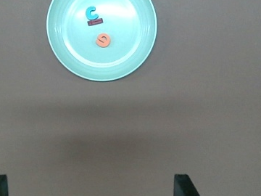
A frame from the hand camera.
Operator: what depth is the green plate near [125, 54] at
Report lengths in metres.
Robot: I'd say 0.523 m.
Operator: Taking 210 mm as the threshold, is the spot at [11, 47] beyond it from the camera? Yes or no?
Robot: Yes.
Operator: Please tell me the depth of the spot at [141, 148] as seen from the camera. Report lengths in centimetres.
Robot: The spot at [141, 148] sits about 56.8 cm away.
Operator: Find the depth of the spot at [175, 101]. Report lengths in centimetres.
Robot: It's about 55.5 cm away.
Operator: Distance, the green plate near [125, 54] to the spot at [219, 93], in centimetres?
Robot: Roughly 20.0 cm in a straight line.
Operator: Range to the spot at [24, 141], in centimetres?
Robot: Looks like 54.8 cm.
